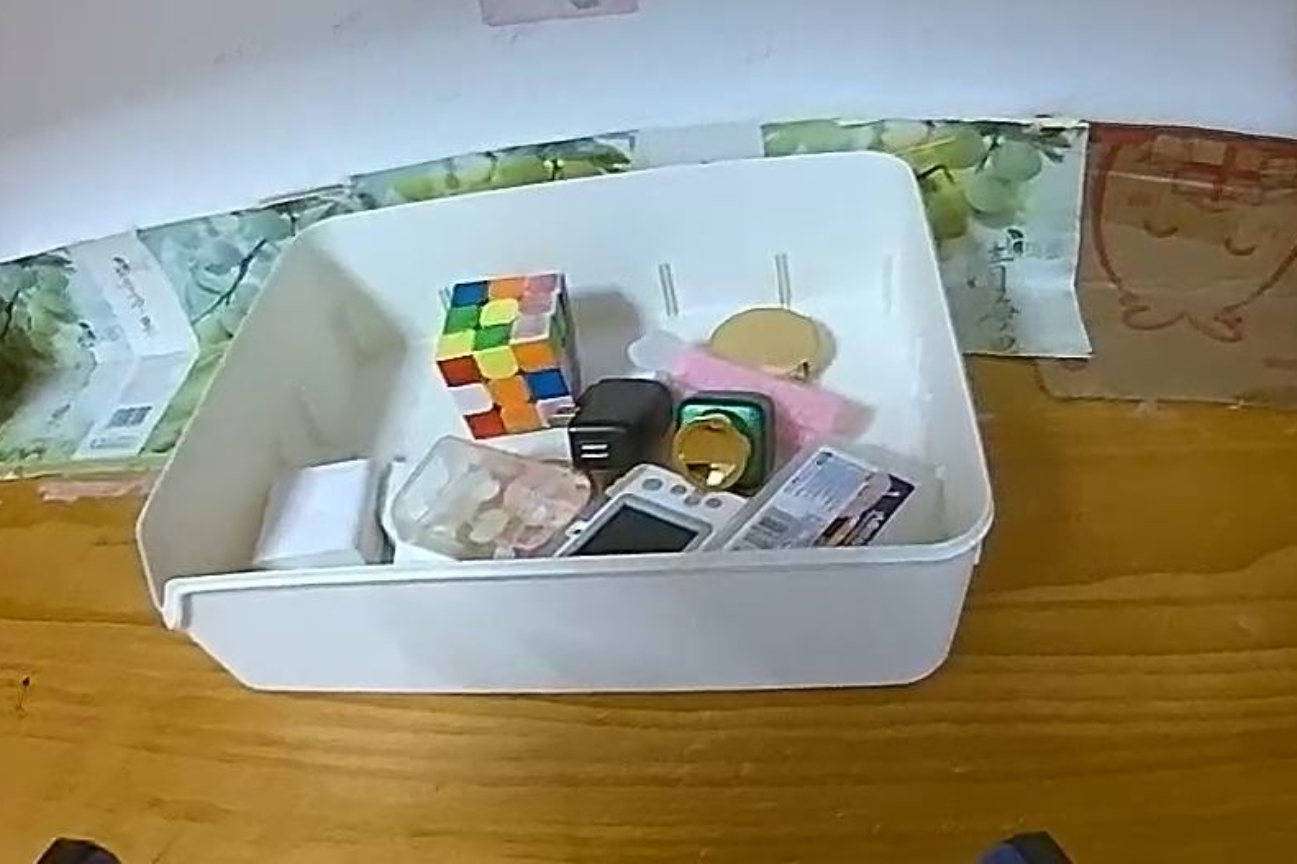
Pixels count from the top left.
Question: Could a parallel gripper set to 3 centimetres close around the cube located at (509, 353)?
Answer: no

